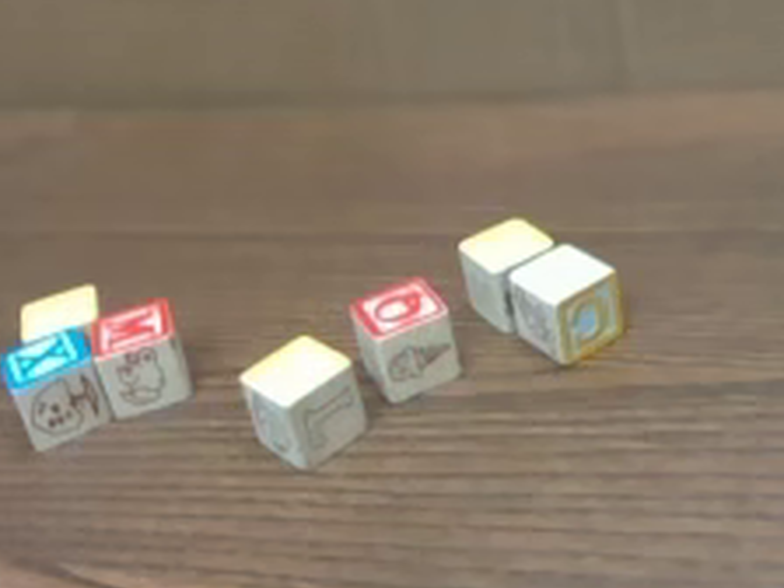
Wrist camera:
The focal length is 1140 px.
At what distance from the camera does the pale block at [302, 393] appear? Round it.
Approx. 15 inches.

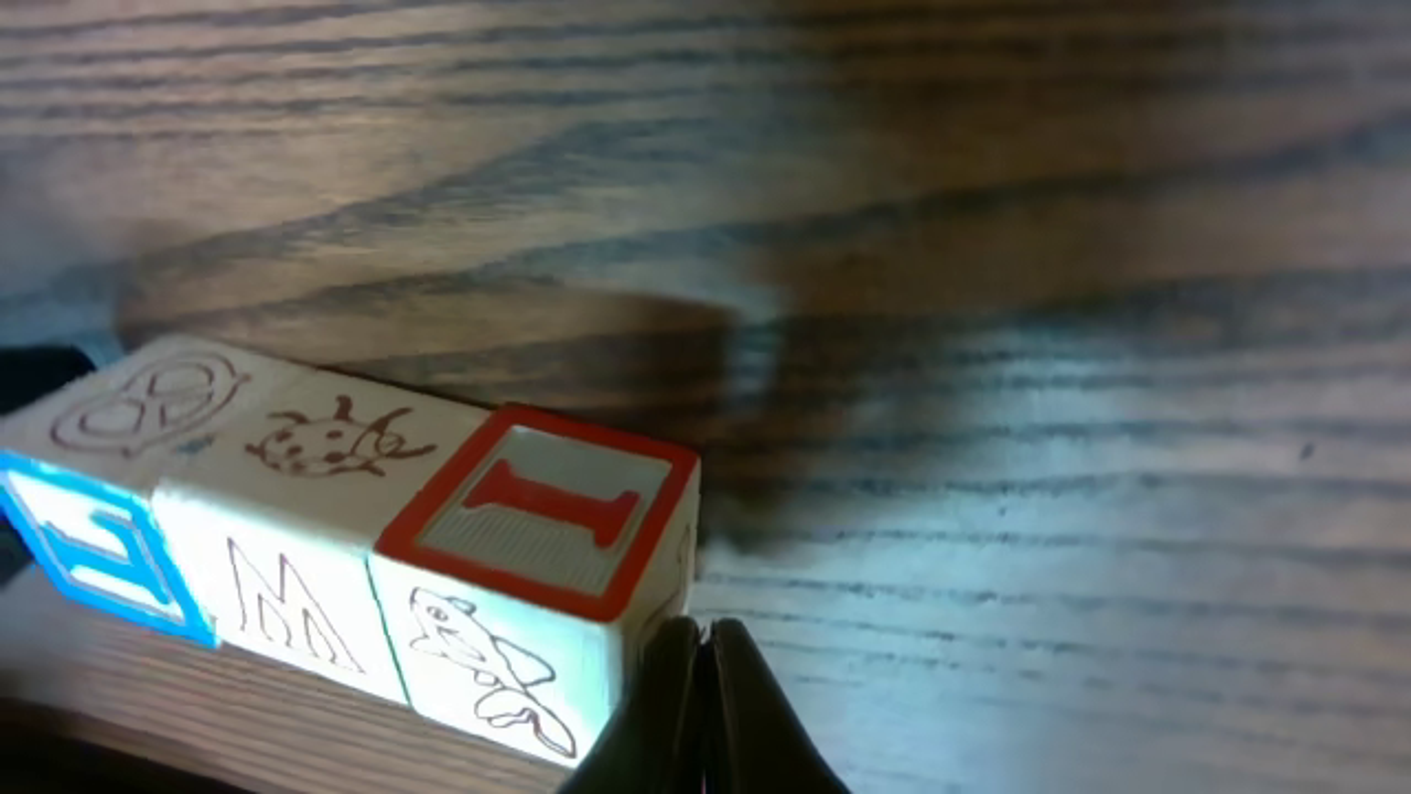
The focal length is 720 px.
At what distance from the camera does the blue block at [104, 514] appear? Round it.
Approx. 4 inches.

